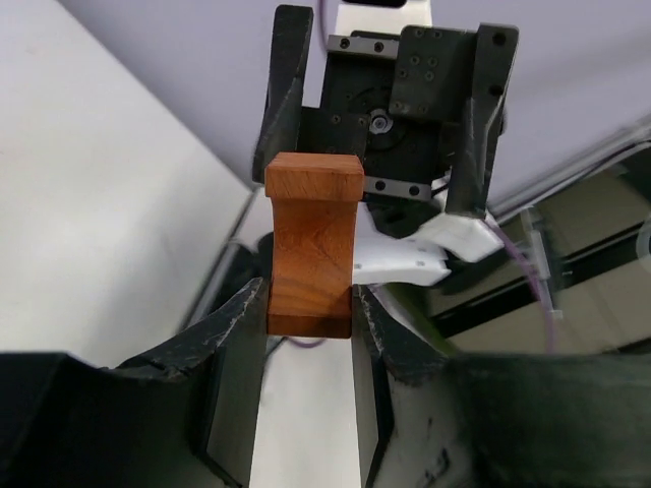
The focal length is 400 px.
Identify whichever of the spot at pixel <78, 164> and the spot at pixel <227, 351> lies farther from the camera. Return JSON.
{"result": "spot at pixel <78, 164>"}
What's the camera's distance to the spot at pixel <327, 463>? Give it in millimeters. A rough figure will do. Return JSON.
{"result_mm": 526}
I'd like to know how much farther the spot at pixel <601, 147> is than the spot at pixel <8, 219> from where the camera is. Give it in millimeters. A rough figure will do. Return JSON.
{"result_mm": 260}
Of the spot at pixel <299, 48> and the spot at pixel <399, 370>, which sits deeper in the scene? Return JSON.
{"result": "spot at pixel <299, 48>"}
how far is the spot at pixel <78, 164> from the spot at pixel <299, 48> in real life
Give it in millimeters. A rough figure will do. Return JSON.
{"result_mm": 371}
Say how far the spot at pixel <327, 463> is from the spot at pixel <8, 219>. Give it in millimeters. A rough figure will do. Return JSON.
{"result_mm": 459}
